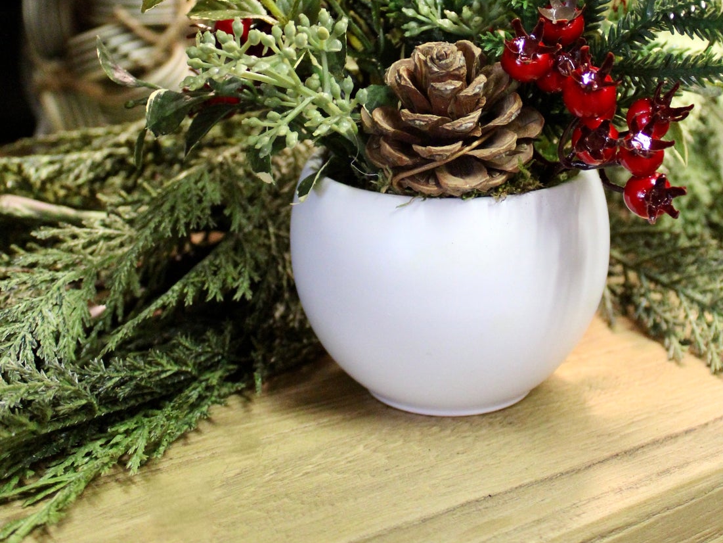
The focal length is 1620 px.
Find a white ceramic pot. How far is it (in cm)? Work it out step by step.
Pixel: (452, 288)
Edges: (298, 291), (603, 284)
Apparent span = √((603 − 298)² + (291 − 284)²) = 305 px
Actual span ≈ 9.7 cm
Distance = focal length × actual span / apparent span = 1620 × 9.7 / 305 = 51.5 cm
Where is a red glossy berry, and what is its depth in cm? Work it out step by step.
Pixel: (591, 89)
Edges: (586, 47), (586, 117)
Apparent span = 117 − 47 = 70 px
Actual span ≈ 2.1 cm
Distance = focal length × actual span / apparent span = 1620 × 2.1 / 70 = 48.6 cm
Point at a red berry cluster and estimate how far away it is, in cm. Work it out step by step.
Pixel: (597, 106)
Edges: (517, 18), (676, 216)
Apparent span = √((676 − 517)² + (216 − 18)²) = 254 px
Actual span ≈ 7.8 cm
Distance = focal length × actual span / apparent span = 1620 × 7.8 / 254 = 49.7 cm
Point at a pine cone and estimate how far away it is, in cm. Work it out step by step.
Pixel: (450, 123)
Edges: (361, 118), (540, 130)
Apparent span = √((540 − 361)² + (130 − 118)²) = 179 px
Actual span ≈ 5.5 cm
Distance = focal length × actual span / apparent span = 1620 × 5.5 / 179 = 49.8 cm
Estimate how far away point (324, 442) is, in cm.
53.2
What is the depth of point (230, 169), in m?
0.59
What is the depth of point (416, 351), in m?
0.51
